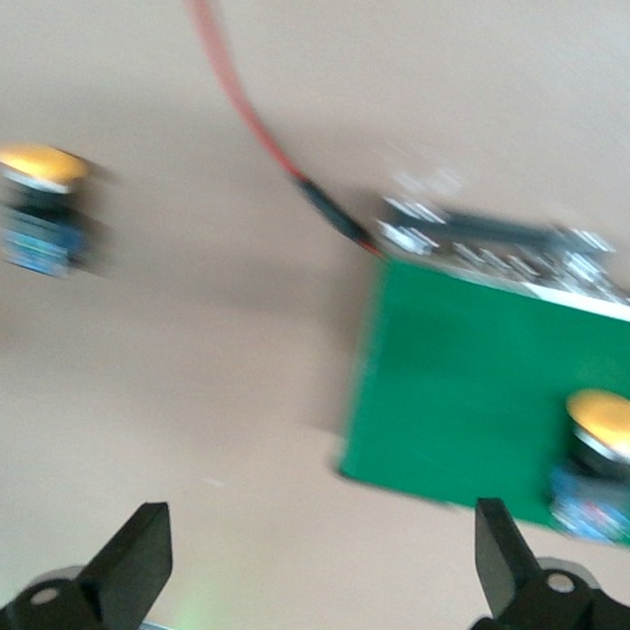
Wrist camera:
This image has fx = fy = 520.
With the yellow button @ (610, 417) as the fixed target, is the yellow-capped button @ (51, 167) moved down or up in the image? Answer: Down.
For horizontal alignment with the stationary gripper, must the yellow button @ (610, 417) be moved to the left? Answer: Yes.
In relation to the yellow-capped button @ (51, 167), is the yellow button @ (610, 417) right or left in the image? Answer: Right.
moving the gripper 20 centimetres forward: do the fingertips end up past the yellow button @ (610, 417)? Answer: Yes.
